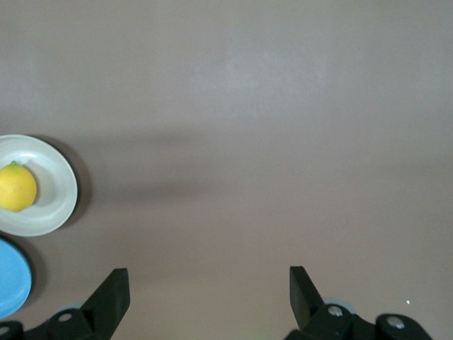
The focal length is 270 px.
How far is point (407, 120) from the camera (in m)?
0.556
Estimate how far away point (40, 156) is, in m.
0.517
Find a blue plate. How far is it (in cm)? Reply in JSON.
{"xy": [15, 268], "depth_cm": 56.2}
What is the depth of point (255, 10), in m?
0.492
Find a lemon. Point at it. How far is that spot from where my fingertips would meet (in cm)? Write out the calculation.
Where the fingertips would meet: at (210, 270), depth ≈ 16.4 cm
Lemon: at (18, 183), depth ≈ 47.6 cm
Forward = object depth - fingertip depth = 47.6 - 16.4 = 31.2 cm
Right of the fingertips ≈ -35.8 cm
Down from the fingertips ≈ -3.8 cm
Distance = √(forward² + right² + down²) = √(31.2² + (-35.8)² + (-3.8)²) = 47.6 cm
